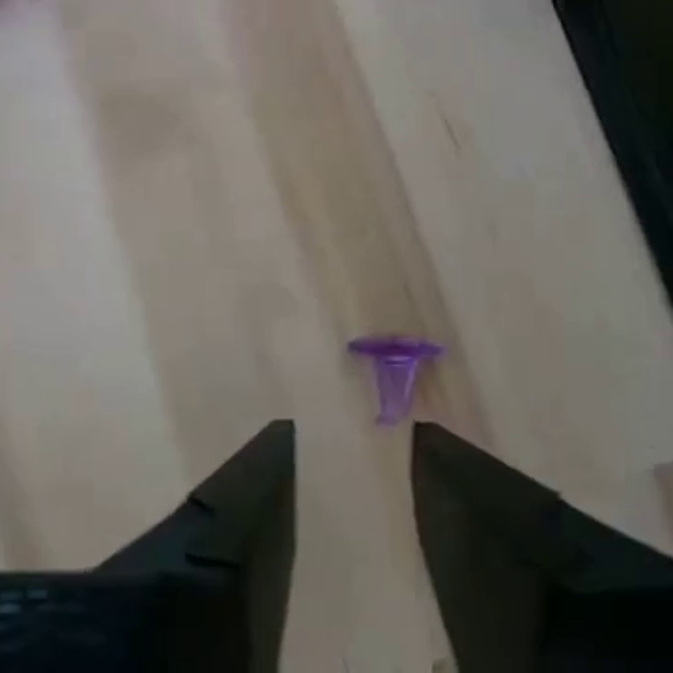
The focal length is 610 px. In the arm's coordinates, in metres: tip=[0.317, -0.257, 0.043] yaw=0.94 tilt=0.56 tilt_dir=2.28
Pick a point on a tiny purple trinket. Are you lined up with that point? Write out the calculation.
Tiny purple trinket: pixel (397, 354)
Spot straight below the gripper: (317, 451)
Gap right in the picture ≈ 0.021 m
Gap up in the picture ≈ 0.025 m
Picture right, in the arm's axes = (cos(yaw), sin(yaw)) = (cos(0.94), sin(0.94)) = (0.590, 0.808)
Picture up, in the arm's axes = (-sin(yaw), cos(yaw)) = (-0.808, 0.590)
Move = gap right · picture right + gap up · picture up = 0.021 · (0.590, 0.808) + 0.025 · (-0.808, 0.590) = (-0.008, 0.032) m
New position = tip + move = (0.317, -0.257) + (-0.008, 0.032) = (0.309, -0.225) m
Length of the move = √((-0.008)² + 0.032²) = 0.033 m
Lined up (within 0.02 m)? 0.033 ≥ 0.02, so no
